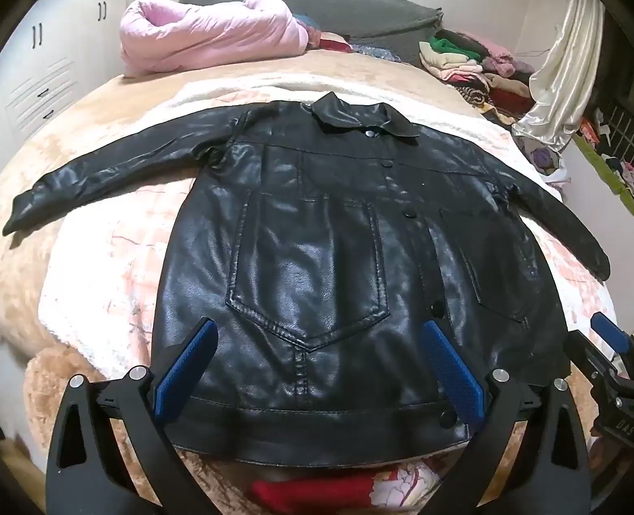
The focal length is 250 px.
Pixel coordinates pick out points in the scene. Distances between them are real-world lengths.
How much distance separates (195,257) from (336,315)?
125mm

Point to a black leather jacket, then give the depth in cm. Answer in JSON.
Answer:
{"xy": [319, 246], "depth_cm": 21.8}

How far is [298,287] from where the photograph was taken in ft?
0.64

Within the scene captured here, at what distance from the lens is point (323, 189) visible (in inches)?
10.75

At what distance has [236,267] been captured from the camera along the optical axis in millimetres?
196

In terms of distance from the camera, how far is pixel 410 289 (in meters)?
0.21

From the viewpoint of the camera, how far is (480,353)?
0.18m

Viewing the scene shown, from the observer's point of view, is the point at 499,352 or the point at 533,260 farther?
the point at 533,260

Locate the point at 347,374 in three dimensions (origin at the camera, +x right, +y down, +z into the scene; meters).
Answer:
(0.021, 0.084, 0.165)

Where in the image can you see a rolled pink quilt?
[204, 34]

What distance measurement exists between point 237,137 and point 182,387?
32.2 cm

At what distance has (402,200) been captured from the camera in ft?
0.92

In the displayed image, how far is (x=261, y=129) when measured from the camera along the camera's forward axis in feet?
1.10

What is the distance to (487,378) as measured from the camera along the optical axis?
63mm

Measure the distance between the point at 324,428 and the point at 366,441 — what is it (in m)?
0.03

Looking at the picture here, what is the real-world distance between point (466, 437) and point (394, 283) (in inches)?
6.03

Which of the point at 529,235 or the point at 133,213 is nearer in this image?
the point at 133,213

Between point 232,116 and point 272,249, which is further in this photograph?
point 232,116

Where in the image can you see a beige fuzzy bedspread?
(20, 282)

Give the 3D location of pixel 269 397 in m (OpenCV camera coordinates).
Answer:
(-0.032, 0.095, 0.150)
